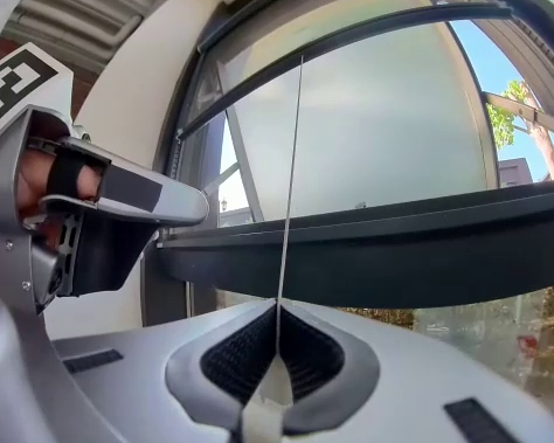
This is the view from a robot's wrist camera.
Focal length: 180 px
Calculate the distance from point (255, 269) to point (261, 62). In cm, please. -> 71.2 centimeters.
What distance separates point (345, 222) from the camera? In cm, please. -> 17.9 centimeters.
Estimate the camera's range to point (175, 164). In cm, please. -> 42.6 centimeters.
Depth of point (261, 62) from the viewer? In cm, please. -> 51.4 centimeters.
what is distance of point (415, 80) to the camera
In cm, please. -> 32.4 centimeters.
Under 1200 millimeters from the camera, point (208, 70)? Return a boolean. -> True
